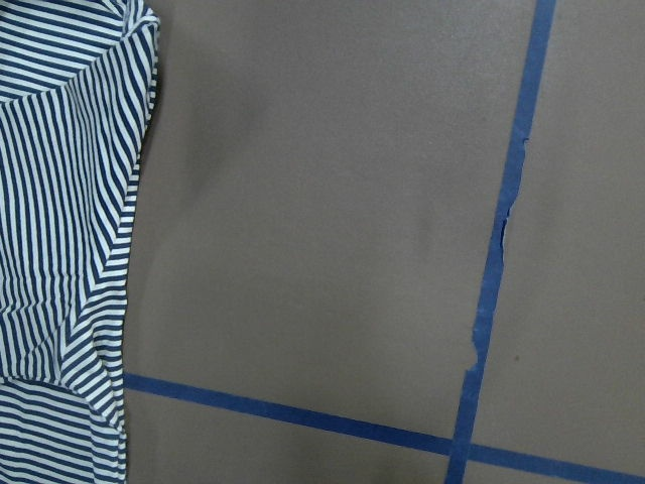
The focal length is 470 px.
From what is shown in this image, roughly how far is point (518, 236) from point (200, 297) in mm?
186

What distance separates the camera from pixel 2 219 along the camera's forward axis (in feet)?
0.932

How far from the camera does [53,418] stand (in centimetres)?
27.9

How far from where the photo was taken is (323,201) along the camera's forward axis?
0.268 metres

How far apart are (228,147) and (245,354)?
0.122 m

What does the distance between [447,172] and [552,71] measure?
79 mm

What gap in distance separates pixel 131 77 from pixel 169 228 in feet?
0.282

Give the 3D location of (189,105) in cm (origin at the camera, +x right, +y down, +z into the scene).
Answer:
(-7.9, -8.0, 27.5)

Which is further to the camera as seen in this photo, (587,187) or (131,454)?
(131,454)

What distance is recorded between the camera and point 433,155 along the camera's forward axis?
0.262m

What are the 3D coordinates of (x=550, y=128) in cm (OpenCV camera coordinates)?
(12.5, -6.2, 25.6)

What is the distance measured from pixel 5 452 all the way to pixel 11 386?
42 mm

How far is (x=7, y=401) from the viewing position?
282mm

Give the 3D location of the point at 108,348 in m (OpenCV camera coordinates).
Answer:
(-0.127, 0.064, 0.275)

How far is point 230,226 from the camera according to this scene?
0.274 m

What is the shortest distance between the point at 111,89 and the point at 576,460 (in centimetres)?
32.7

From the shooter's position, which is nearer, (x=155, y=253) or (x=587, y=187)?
(x=587, y=187)

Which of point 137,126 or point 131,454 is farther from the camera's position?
point 131,454

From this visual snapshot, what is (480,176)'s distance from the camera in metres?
0.260

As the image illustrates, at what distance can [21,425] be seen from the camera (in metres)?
0.282

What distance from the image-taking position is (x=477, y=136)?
26.0cm
